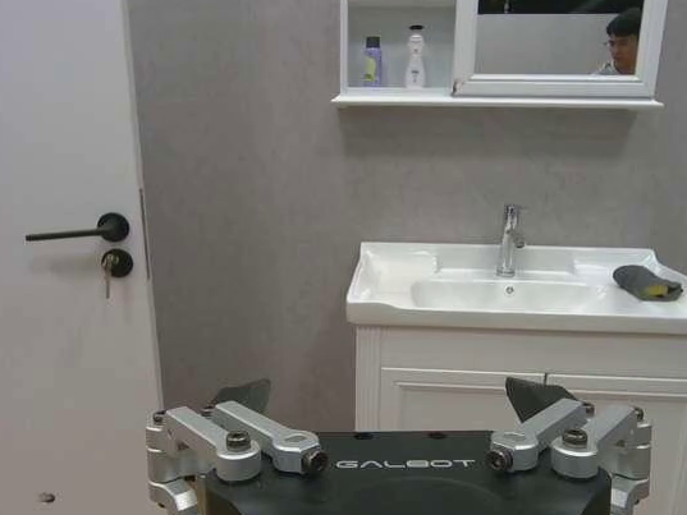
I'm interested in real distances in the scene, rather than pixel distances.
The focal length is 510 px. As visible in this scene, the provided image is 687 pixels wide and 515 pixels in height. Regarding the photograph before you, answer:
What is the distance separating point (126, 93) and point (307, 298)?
80.1cm

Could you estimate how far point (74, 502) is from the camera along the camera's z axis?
101.1 cm

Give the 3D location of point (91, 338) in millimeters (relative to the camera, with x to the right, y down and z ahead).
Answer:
(-463, 149, 937)

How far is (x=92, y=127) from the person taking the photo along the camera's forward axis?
2.846ft

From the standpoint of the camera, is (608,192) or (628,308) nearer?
(628,308)

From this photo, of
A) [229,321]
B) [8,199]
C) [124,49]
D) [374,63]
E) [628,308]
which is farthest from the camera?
[229,321]

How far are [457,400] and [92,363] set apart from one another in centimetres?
71.0

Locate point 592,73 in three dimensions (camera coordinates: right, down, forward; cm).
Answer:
(60.7, -44.8, 120.8)

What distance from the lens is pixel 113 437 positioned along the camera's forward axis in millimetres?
981

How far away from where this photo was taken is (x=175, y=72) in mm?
1390

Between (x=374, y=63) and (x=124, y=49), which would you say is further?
(x=374, y=63)

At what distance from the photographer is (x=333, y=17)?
1.32 m

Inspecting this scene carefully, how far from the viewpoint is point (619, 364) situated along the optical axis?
37.85 inches

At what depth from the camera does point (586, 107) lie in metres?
1.30

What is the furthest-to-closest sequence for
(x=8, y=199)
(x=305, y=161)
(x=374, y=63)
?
1. (x=305, y=161)
2. (x=374, y=63)
3. (x=8, y=199)

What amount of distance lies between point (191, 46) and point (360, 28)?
45.4 centimetres

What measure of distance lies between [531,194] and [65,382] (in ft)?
3.89

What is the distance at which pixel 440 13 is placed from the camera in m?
1.28

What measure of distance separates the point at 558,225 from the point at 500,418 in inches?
24.30

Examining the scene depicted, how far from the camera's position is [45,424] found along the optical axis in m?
0.97

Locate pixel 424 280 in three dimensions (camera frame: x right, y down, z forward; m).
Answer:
(0.211, 0.061, 1.309)

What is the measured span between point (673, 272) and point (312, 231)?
3.078 feet

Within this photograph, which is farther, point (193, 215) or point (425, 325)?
point (193, 215)
